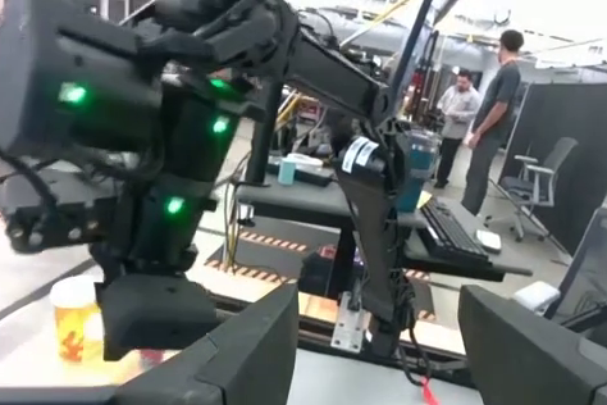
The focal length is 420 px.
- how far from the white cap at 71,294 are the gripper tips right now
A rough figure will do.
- 36 centimetres.
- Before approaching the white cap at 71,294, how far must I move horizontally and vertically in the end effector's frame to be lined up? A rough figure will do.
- Left by 25 centimetres, down by 12 centimetres.
